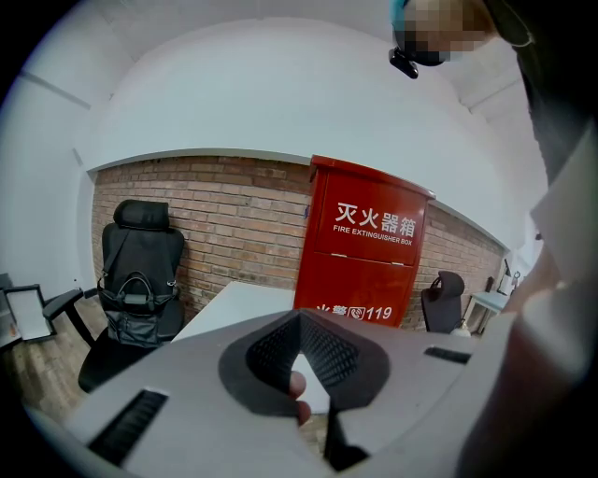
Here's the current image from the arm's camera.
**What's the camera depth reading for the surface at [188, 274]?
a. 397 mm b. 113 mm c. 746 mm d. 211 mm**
c

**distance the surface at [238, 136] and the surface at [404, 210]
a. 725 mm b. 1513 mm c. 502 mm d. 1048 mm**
a

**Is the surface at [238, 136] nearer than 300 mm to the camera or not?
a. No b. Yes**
a

